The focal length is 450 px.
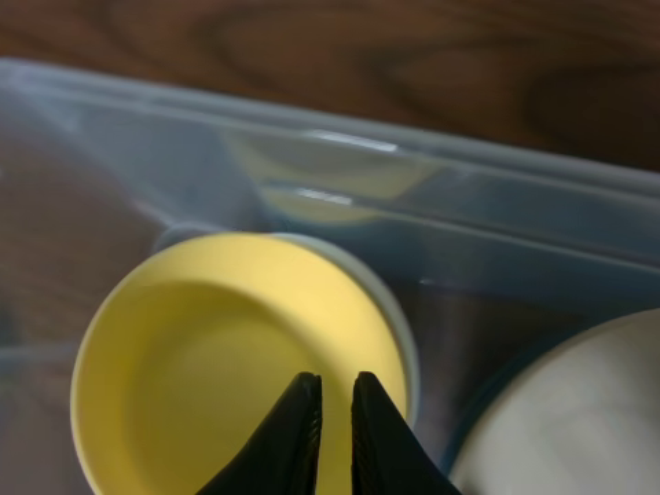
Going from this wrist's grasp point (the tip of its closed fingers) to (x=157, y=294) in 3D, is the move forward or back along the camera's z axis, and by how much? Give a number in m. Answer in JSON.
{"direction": "forward", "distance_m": 0.064}

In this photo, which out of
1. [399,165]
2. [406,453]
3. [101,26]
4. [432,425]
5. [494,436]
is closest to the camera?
[406,453]

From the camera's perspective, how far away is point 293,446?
66mm

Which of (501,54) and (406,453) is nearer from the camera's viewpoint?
(406,453)

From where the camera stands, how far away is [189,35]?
0.288 m

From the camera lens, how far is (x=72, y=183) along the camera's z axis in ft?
0.913

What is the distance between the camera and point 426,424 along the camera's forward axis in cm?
22.2

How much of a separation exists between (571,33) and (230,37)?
208 millimetres

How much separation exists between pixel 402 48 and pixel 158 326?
0.213 m

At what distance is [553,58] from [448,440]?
22.2 centimetres

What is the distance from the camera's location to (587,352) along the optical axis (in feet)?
0.479

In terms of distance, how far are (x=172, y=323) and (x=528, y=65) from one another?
0.241 m

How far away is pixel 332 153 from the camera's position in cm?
12.5

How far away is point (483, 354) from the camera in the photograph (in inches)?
8.92

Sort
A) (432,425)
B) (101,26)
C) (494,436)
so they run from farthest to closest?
(101,26) > (432,425) > (494,436)

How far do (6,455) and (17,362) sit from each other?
5.1 centimetres

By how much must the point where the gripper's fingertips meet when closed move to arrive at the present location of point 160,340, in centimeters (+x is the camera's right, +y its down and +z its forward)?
(-6.2, 0.0, 6.9)

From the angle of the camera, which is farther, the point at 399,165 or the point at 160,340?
the point at 160,340

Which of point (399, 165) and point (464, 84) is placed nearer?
point (399, 165)

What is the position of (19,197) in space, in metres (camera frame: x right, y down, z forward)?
(-0.196, -0.032, 0.280)

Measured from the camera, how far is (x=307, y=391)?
85 millimetres

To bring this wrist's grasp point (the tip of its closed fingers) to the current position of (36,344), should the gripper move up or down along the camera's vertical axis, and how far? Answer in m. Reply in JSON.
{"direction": "down", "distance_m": 0.022}

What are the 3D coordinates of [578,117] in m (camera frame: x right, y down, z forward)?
(0.141, -0.074, 0.250)

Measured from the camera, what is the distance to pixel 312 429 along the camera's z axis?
0.268ft

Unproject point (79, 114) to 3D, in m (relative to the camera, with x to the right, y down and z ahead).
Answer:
(-0.077, -0.041, 0.136)

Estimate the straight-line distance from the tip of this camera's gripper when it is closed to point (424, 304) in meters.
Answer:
0.147

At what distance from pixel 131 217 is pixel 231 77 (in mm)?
106
